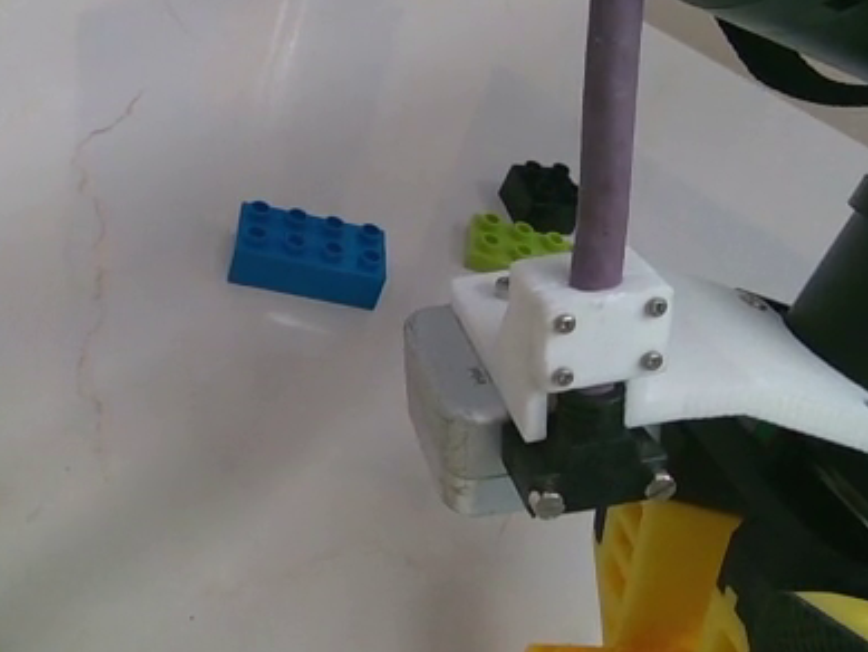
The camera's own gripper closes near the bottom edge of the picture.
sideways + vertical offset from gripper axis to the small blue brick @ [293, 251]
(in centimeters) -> It's 1.1 centimeters to the left and 6.0 centimeters down in the gripper's frame.
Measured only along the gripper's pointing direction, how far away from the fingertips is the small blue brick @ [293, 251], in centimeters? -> Close to 26.2 centimeters.
